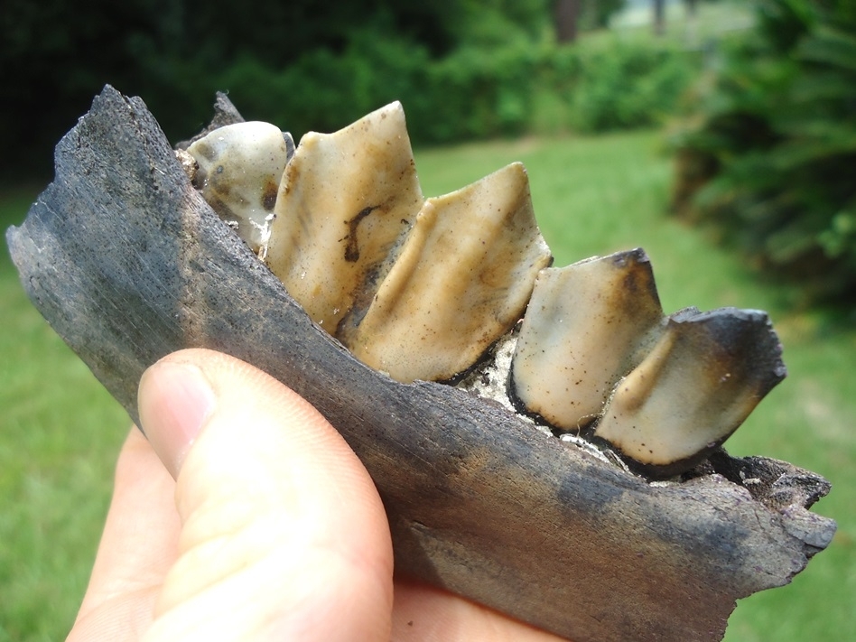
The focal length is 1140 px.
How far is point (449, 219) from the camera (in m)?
0.122
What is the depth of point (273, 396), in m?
0.117
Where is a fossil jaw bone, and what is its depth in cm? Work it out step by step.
Pixel: (488, 283)
Edge pixels: (209, 134), (746, 414)
Size in pixels = √((746 - 209)² + (414 - 134)²) = 606 px
Actual size ≈ 6.5 cm
Depth = focal length × actual size / size in pixels = 1140 × 6.5 / 606 = 12.2 cm
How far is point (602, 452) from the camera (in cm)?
12.0
